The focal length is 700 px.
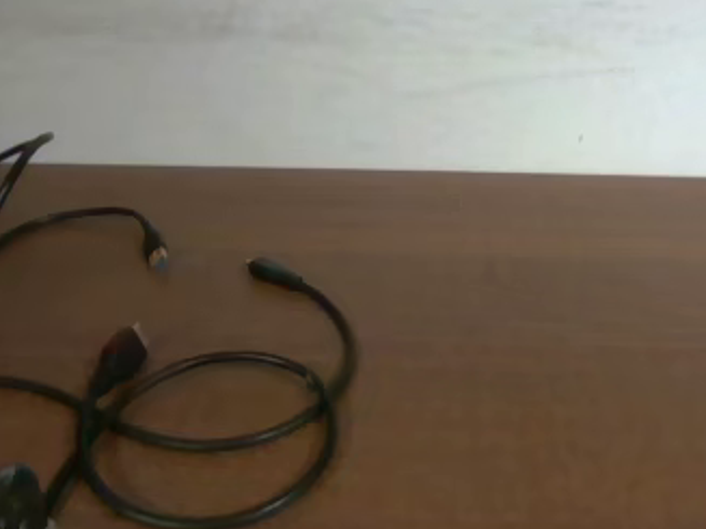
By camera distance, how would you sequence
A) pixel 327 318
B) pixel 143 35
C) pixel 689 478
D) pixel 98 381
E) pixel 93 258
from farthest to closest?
pixel 143 35 → pixel 93 258 → pixel 327 318 → pixel 98 381 → pixel 689 478

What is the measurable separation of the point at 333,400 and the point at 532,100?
1.111 ft

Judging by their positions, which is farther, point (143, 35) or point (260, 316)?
point (143, 35)

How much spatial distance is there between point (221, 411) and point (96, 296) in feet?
0.478

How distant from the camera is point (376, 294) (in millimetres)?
452

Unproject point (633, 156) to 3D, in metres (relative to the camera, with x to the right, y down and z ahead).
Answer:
(0.245, -0.094, 0.597)

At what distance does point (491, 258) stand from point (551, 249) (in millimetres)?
47

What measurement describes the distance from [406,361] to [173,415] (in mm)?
127

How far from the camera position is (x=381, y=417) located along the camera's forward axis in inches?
13.98

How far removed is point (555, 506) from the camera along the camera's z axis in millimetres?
303

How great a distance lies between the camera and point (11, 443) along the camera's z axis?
1.135 feet

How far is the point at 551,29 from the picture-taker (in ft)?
1.803

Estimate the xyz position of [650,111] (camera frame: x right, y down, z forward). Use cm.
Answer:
(25.2, -13.0, 57.6)

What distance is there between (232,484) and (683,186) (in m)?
0.463

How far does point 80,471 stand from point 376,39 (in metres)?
0.392

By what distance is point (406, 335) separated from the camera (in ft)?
1.360

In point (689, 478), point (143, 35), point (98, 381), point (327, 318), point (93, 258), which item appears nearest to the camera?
point (689, 478)

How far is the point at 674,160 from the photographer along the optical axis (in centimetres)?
59.6

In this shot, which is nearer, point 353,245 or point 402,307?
point 402,307

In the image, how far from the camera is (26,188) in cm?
59.9

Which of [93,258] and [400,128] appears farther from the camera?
[400,128]

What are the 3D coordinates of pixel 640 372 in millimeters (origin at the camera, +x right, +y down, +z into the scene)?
(160, 60, 380)

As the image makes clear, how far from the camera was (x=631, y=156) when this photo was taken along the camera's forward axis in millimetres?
597
